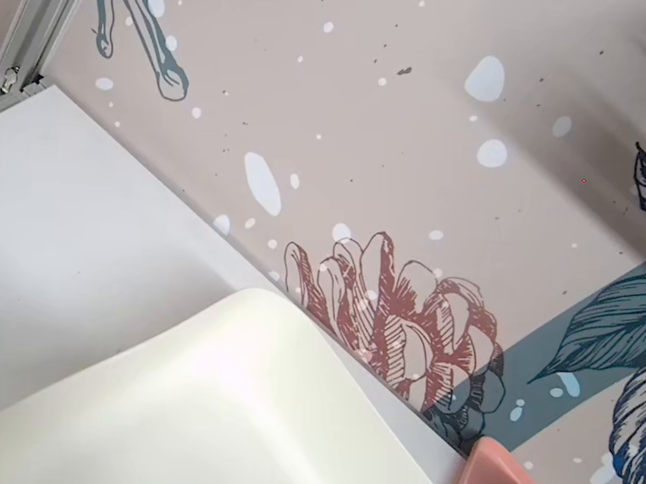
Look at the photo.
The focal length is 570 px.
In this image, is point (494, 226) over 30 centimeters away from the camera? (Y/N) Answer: Y
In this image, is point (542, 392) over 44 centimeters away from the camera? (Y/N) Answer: Y
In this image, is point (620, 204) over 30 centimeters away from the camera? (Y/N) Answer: Y
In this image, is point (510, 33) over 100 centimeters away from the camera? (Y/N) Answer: N
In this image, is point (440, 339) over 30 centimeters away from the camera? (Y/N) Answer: Y
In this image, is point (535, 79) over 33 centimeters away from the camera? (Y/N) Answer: Y
